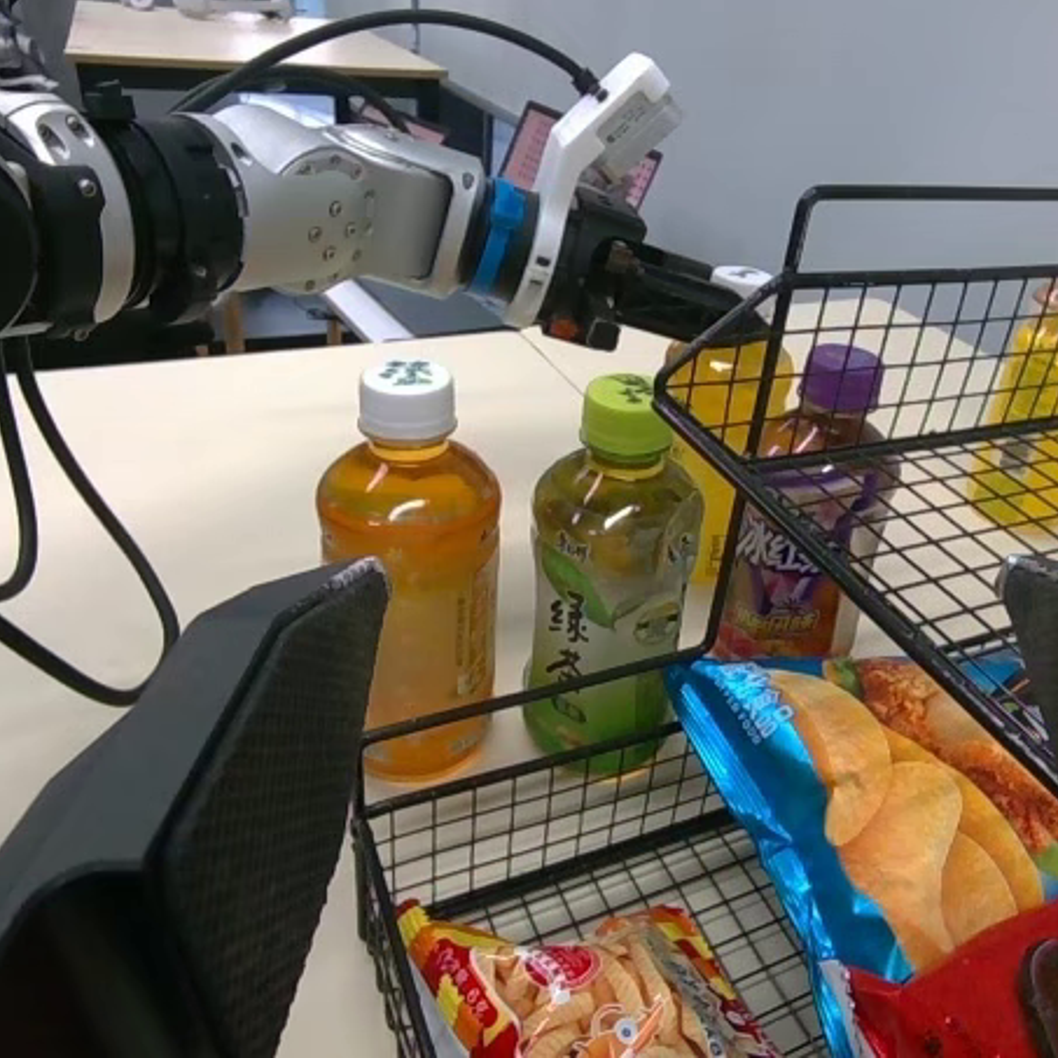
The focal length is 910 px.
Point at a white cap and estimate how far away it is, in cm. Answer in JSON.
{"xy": [405, 393], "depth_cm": 27.1}
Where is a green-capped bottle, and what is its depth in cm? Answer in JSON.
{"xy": [617, 510], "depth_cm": 29.7}
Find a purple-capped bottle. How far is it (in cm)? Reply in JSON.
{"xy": [783, 608], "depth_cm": 36.2}
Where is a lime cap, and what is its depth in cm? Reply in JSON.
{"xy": [622, 428], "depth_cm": 28.7}
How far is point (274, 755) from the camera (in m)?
0.070
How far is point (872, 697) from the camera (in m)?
0.272
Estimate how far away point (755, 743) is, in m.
0.271
